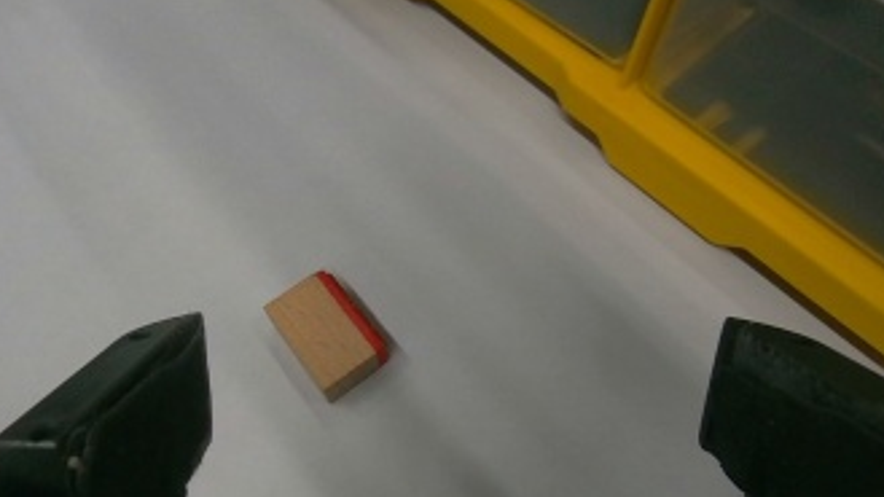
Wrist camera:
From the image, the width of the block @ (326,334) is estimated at 2.6 cm.
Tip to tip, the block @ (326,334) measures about 3.7 cm.
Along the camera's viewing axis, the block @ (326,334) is 18.2 cm out.
